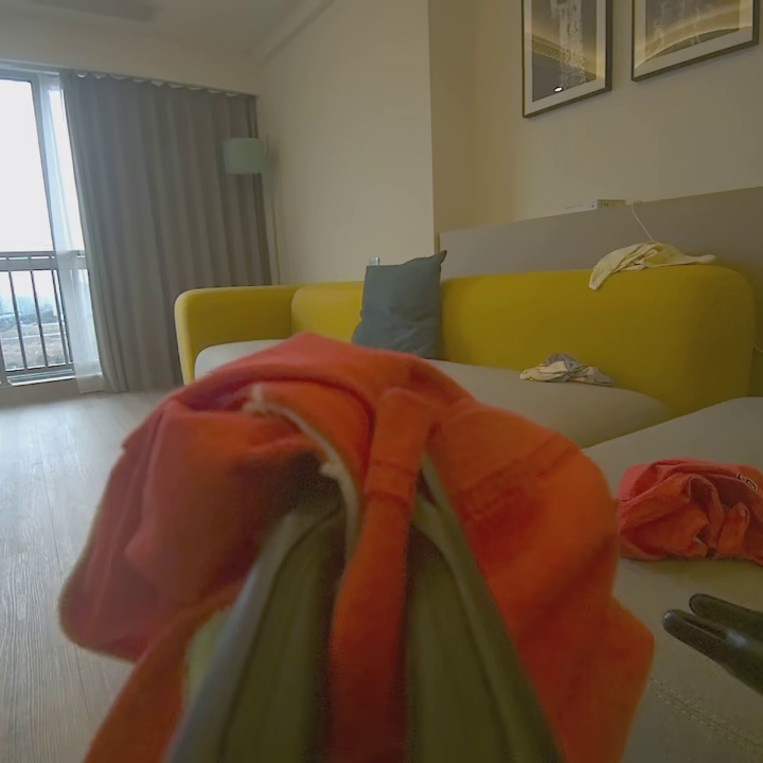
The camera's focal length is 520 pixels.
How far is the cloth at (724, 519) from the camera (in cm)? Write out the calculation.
Actual size ~ 9.5 cm
Opposite edges: (721, 558), (729, 464)
Size in pixels = sqrt((729 - 721)**2 + (558 - 464)**2) = 94 px
Distance = focal length * actual size / size in pixels = 520 * 9.5 / 94 = 52.6 cm
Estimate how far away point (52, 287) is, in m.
3.191
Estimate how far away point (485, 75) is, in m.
2.371
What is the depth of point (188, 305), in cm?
275.0
